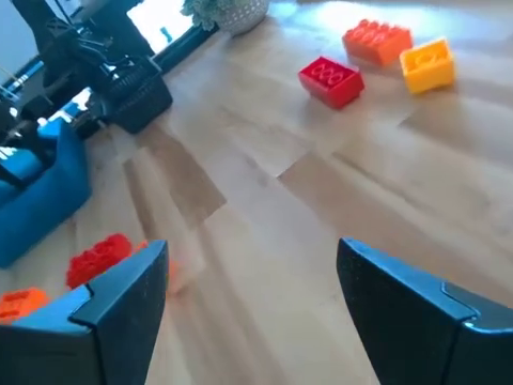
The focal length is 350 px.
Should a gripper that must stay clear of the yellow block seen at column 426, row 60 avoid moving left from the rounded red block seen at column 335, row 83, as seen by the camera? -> no
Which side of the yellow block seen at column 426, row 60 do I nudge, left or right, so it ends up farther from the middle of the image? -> left
